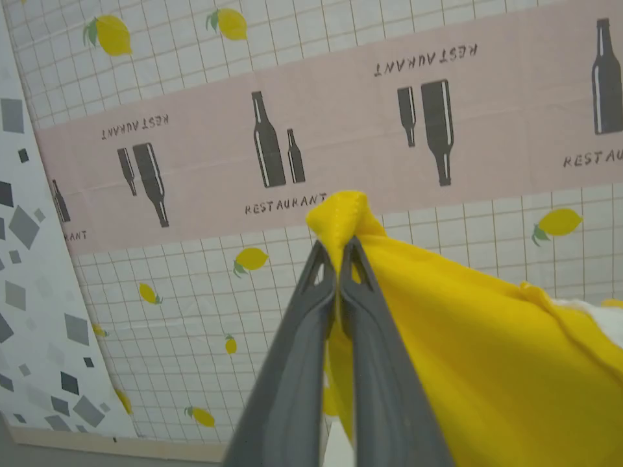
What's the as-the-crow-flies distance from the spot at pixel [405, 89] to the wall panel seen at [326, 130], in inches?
6.3 in
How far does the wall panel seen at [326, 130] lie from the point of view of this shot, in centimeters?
59.5 cm
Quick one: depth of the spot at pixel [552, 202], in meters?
0.539 m
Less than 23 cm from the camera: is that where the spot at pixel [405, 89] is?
no
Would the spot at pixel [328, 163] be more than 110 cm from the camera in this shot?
no
